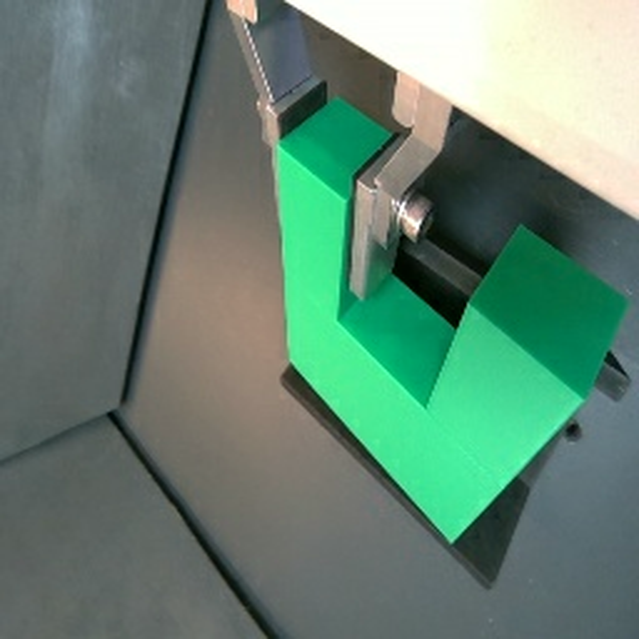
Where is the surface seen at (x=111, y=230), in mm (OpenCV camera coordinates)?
(-149, -49, 286)

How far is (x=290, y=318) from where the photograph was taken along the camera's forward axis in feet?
0.577

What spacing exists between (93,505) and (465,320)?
12.94 inches

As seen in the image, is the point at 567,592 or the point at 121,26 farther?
the point at 121,26

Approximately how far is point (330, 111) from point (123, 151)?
0.646 ft

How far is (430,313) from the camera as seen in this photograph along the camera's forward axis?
0.151m

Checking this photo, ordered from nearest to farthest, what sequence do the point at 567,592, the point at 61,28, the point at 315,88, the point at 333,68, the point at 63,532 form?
1. the point at 315,88
2. the point at 567,592
3. the point at 333,68
4. the point at 61,28
5. the point at 63,532

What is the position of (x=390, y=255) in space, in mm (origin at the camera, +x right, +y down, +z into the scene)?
(29, -17, 142)

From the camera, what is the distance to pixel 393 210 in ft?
0.351

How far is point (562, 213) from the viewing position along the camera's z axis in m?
0.168

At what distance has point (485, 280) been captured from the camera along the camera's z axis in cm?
10.0

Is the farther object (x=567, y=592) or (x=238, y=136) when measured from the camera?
(x=238, y=136)

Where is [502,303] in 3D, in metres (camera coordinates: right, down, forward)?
(0.047, -0.003, 0.097)

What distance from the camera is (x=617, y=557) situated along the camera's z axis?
6.66 inches

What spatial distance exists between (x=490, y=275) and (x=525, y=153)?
0.328 ft

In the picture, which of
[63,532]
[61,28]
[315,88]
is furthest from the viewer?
[63,532]

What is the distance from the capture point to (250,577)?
0.283 m

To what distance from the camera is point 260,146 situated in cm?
24.5

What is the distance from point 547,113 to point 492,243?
0.129 meters

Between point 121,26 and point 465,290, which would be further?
point 121,26

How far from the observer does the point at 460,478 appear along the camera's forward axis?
0.440ft

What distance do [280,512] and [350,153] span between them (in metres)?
0.201

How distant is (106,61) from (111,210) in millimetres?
75
